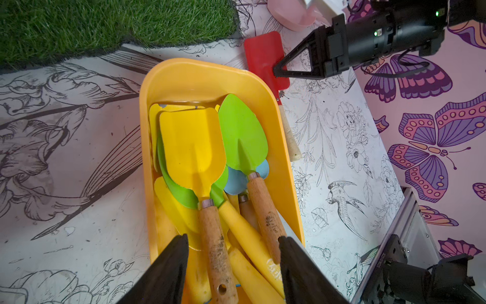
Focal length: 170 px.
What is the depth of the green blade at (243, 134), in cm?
22.6
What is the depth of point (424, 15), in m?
0.196
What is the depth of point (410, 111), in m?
0.475
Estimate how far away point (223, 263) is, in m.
0.151
